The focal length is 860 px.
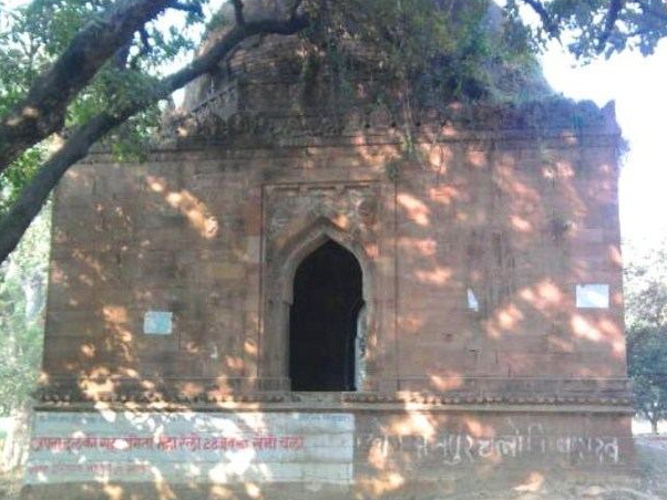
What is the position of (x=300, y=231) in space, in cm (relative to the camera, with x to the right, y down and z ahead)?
(-44, -25, 1163)

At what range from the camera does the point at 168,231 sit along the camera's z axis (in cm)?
1183

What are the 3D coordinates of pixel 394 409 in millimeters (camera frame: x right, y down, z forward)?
(773, 2013, 10799)

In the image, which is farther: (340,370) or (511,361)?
(340,370)

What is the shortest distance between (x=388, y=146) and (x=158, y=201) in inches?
128

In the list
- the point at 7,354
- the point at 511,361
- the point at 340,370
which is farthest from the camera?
the point at 7,354

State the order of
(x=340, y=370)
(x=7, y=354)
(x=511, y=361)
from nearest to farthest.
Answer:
(x=511, y=361) → (x=340, y=370) → (x=7, y=354)

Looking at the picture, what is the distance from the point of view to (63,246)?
11984 millimetres

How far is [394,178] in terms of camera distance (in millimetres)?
11460

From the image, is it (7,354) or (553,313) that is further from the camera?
(7,354)

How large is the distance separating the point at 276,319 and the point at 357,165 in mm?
2347

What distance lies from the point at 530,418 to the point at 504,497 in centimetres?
107

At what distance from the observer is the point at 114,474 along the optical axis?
11042 millimetres

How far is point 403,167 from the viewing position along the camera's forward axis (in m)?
11.5

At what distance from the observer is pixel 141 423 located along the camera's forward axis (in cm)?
1116

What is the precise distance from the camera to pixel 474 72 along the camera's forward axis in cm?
1223

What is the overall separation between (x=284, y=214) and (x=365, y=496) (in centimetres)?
385

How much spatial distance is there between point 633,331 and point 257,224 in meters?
21.9

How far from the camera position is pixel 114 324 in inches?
459

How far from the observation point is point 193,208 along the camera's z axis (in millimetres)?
11843

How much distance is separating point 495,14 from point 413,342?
23.2 ft

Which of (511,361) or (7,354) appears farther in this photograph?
(7,354)

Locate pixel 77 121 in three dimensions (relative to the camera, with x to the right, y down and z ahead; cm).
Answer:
(-340, -171, 1148)
